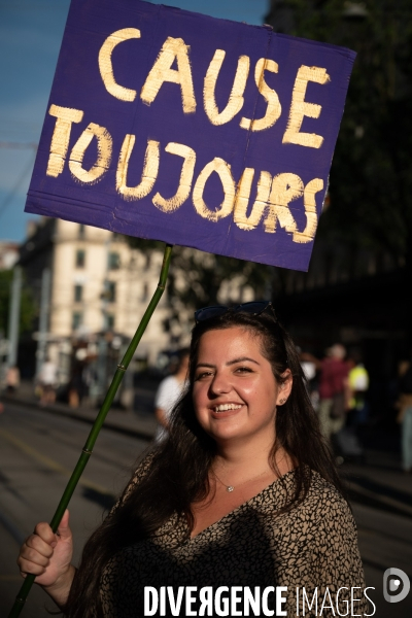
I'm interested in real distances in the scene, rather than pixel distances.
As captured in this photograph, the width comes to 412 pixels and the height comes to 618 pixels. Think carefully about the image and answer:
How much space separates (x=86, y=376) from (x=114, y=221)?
3288 cm

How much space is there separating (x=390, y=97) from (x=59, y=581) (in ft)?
76.8

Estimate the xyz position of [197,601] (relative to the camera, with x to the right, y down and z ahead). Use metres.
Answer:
(-0.02, 0.71, 2.42)

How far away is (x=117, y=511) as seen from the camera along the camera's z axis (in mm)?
2844

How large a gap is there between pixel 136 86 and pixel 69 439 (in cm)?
1708

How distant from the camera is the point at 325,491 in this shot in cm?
251

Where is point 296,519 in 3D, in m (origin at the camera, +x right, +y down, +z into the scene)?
(0.22, 0.52, 2.44)

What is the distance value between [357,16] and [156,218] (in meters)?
19.4

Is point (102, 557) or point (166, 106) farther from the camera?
point (166, 106)

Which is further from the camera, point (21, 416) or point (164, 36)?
point (21, 416)

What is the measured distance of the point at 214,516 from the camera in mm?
2643

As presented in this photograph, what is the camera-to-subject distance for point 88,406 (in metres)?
35.2

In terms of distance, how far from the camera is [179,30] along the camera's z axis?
3242 mm

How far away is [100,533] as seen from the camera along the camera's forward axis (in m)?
2.78

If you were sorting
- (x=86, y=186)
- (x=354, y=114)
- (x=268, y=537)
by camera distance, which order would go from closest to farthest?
(x=268, y=537), (x=86, y=186), (x=354, y=114)

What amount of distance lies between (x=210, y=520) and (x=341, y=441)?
44.2 feet

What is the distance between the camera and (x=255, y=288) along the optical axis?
41.3m

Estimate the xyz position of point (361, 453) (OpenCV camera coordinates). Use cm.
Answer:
(255, 238, 1634)

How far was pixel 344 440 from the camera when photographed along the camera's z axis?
15844 millimetres

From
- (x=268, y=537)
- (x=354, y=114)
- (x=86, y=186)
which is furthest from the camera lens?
(x=354, y=114)

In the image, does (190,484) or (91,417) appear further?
(91,417)

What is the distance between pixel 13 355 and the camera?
55.8m

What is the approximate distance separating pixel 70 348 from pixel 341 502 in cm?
3943
